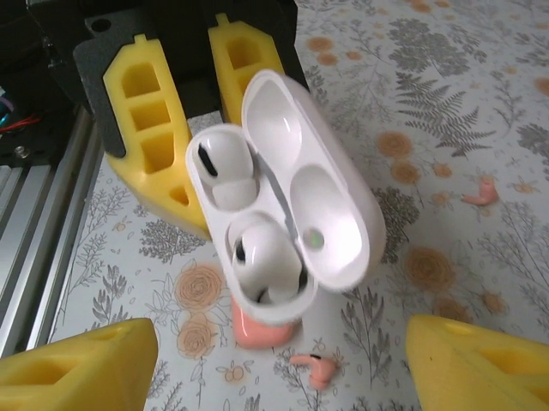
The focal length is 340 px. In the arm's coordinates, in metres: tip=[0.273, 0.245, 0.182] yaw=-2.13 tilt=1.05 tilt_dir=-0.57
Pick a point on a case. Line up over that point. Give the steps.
Case: pixel (313, 192)
Where the gripper would land: (281, 332)
Gap right in the picture ≈ 0.008 m
Gap up in the picture ≈ 0.023 m
Picture right, in the arm's axes = (cos(yaw), sin(yaw)) = (cos(-2.13), sin(-2.13)) = (-0.531, -0.848)
Picture up, in the arm's axes = (-sin(yaw), cos(yaw)) = (0.848, -0.531)
Move = gap right × picture right + gap up × picture up = 0.008 × (-0.531, -0.848) + 0.023 × (0.848, -0.531) = (0.015, -0.019) m
Target = tip + move = (0.273, 0.245) + (0.015, -0.019) = (0.288, 0.226) m
Length of the move = √(0.015² + (-0.019)²) = 0.024 m
Already lined up (within 0.02 m)? 0.024 ≥ 0.02, so no
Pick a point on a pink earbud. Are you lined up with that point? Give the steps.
Pink earbud: pixel (322, 367)
Where the gripper would land: (281, 332)
Gap right in the picture ≈ 0.033 m
Gap up in the picture ≈ 0.016 m (as if seen from straight overhead; perspective puts the point's pixel below the landing spot)
Picture right, in the arm's axes = (cos(yaw), sin(yaw)) = (cos(-2.13), sin(-2.13)) = (-0.531, -0.848)
Picture up, in the arm's axes = (-sin(yaw), cos(yaw)) = (0.848, -0.531)
Move = gap right × picture right + gap up × picture up = 0.033 × (-0.531, -0.848) + 0.016 × (0.848, -0.531) = (-0.004, -0.036) m
Target = tip + move = (0.273, 0.245) + (-0.004, -0.036) = (0.269, 0.209) m
Length of the move = √((-0.004)² + (-0.036)²) = 0.036 m
Lined up (within 0.02 m)? 0.036 ≥ 0.02, so no
